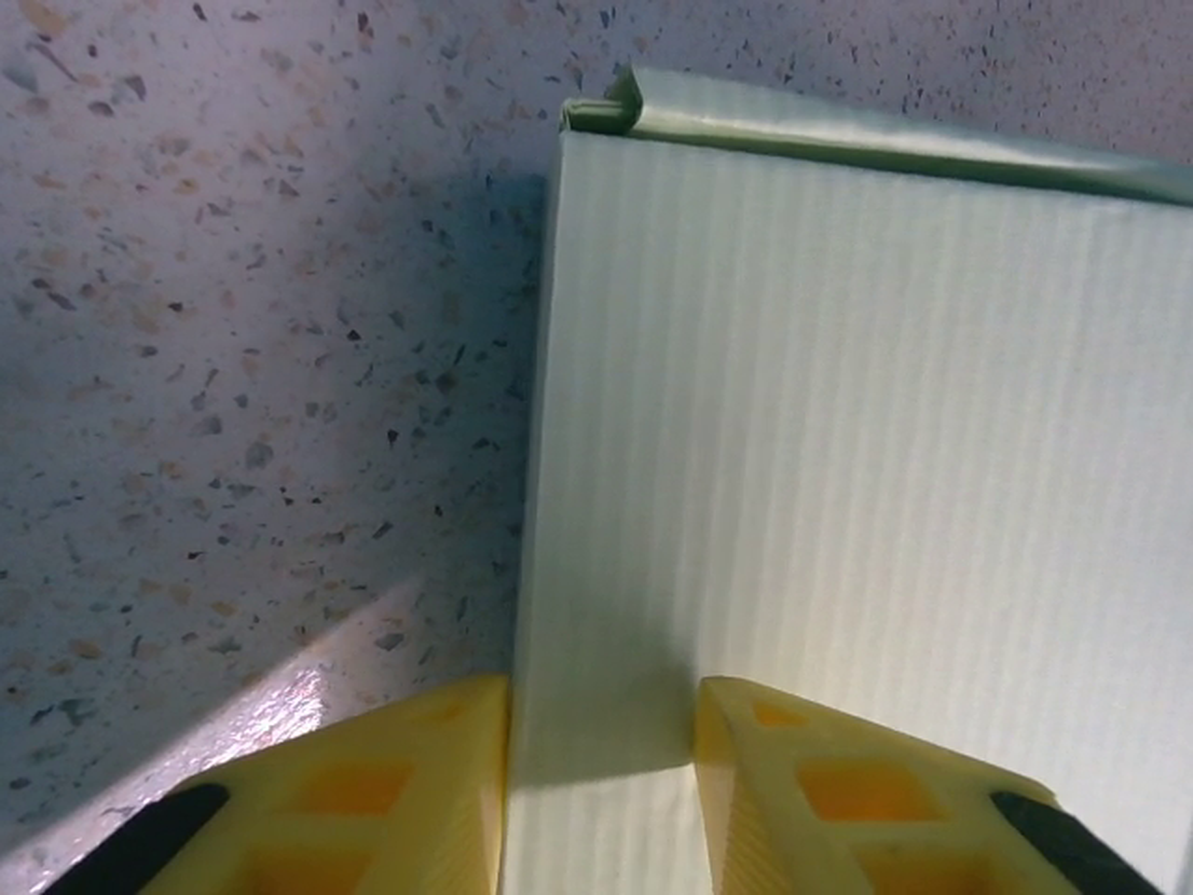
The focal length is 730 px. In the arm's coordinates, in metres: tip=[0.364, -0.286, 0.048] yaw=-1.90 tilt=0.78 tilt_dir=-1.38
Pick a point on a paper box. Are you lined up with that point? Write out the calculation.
Paper box: pixel (863, 457)
Where the gripper would land if it went straight down: (606, 713)
Error right in the image ≈ 0.027 m
Error up in the image ≈ 0.033 m
Image right, in the arm's axes = (cos(yaw), sin(yaw)) = (cos(-1.90), sin(-1.90)) = (-0.323, -0.946)
Image up, in the arm's axes = (-sin(yaw), cos(yaw)) = (0.946, -0.323)
Move = error right * image right + error up * image up = 0.027 * (-0.323, -0.946) + 0.033 * (0.946, -0.323) = (0.022, -0.036) m
Goal = tip + move = (0.364, -0.286) + (0.022, -0.036) = (0.386, -0.322) m
Length of the move = sqrt(0.022^2 + (-0.036)^2) = 0.042 m
Lined up (within 0.02 m)? 0.042 >= 0.02, so no
